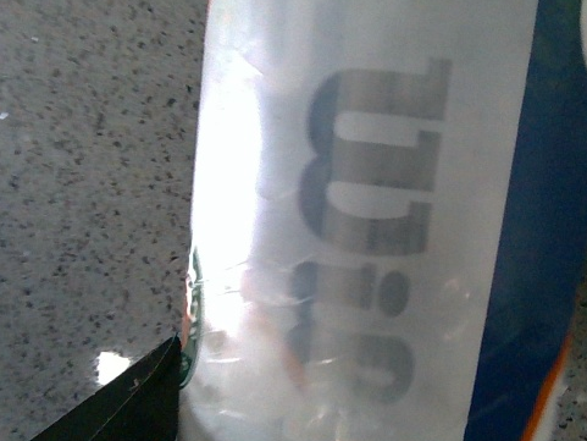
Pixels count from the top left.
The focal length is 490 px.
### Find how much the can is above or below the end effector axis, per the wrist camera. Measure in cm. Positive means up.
5.4

